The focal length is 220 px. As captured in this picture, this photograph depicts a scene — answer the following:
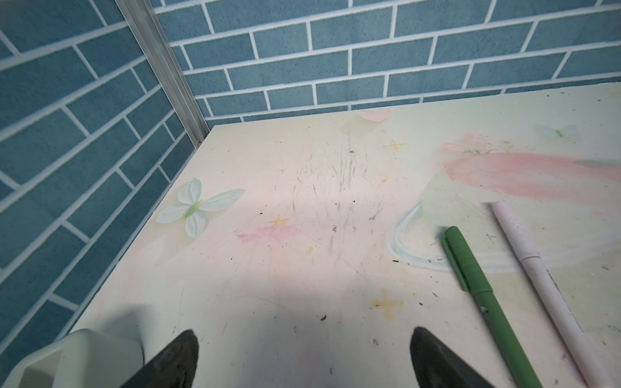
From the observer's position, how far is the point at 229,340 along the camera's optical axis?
180mm

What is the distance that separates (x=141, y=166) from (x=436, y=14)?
50.3 centimetres

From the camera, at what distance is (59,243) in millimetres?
265

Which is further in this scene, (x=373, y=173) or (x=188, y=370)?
(x=373, y=173)

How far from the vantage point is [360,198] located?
25.8 centimetres

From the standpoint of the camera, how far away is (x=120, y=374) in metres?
0.159

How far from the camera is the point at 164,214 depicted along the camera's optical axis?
0.298m

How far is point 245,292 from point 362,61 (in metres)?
0.368

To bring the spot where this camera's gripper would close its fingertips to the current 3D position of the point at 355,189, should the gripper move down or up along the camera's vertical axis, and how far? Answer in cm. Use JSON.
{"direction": "up", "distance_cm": 7.7}

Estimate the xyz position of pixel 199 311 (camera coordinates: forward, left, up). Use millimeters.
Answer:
(200, 95, -85)

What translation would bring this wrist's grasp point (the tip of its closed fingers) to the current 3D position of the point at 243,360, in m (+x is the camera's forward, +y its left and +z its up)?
(0.075, 0.045, -0.056)

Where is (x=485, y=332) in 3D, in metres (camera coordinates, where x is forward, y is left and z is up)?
(0.155, -0.132, -0.080)

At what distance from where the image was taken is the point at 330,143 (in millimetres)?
343

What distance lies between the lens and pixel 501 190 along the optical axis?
0.767 feet

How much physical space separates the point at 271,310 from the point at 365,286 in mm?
85

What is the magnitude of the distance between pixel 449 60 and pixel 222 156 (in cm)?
39.1

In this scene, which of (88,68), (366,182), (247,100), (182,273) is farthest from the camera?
(247,100)

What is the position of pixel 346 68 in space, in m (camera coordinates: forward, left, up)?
(0.364, -0.075, 0.225)

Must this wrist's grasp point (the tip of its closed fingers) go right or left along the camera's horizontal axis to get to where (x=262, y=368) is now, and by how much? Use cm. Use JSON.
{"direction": "left", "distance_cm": 2.9}

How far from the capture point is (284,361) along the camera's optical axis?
164 millimetres

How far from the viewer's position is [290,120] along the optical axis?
409mm

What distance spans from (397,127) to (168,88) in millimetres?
416

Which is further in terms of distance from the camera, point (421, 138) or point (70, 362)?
point (421, 138)

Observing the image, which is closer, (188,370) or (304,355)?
(188,370)

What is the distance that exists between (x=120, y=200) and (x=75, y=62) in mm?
175

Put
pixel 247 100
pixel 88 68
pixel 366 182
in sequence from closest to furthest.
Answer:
pixel 366 182 → pixel 88 68 → pixel 247 100

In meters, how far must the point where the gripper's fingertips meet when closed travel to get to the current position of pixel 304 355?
0.087
